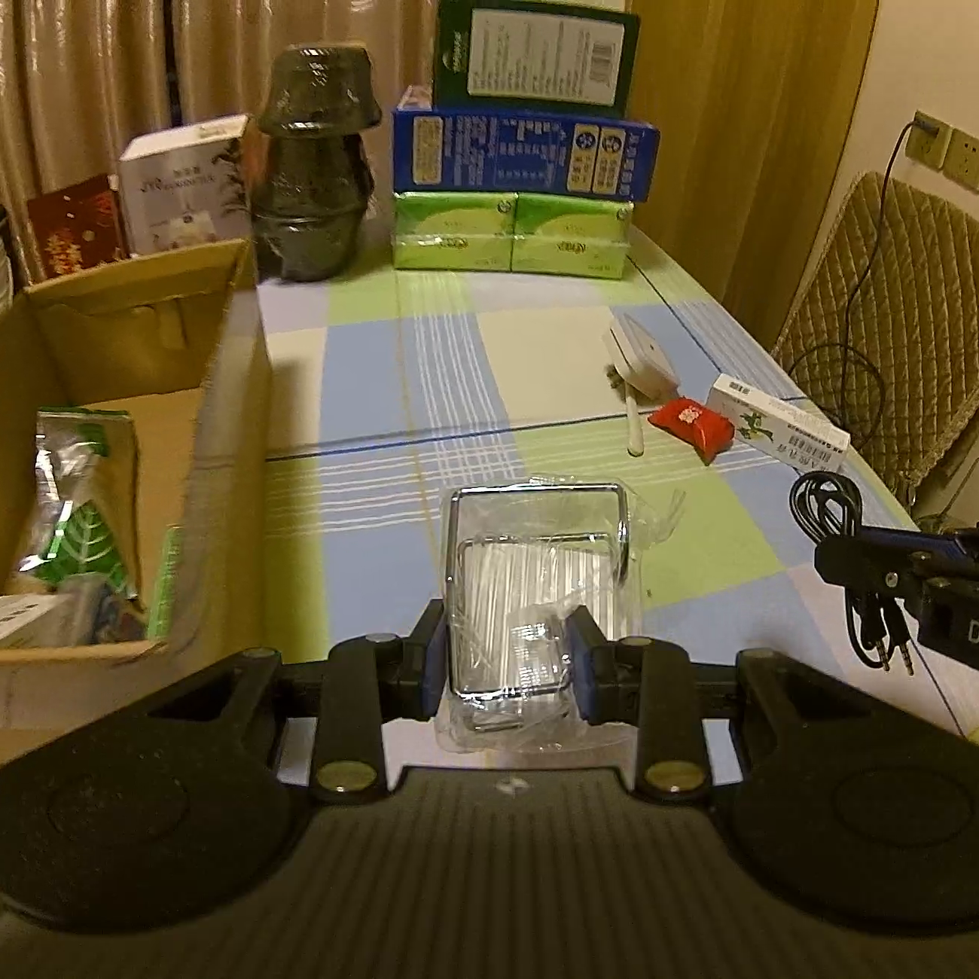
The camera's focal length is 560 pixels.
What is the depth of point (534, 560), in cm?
15.7
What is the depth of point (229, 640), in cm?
21.3
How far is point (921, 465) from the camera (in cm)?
71.6
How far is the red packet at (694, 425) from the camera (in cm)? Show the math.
Actual size ≈ 6.0 cm
Endpoints: (666, 404), (725, 448)
Size in the image = √((725 - 666)² + (448 - 404)²) = 74 px
Depth = focal length × actual size / size in the image = 560 × 6.0 / 74 = 45.4 cm
